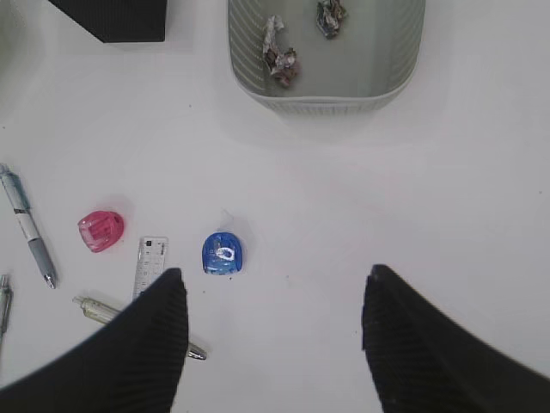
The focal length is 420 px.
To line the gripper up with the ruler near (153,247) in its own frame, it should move 5 inches left and 6 inches down.
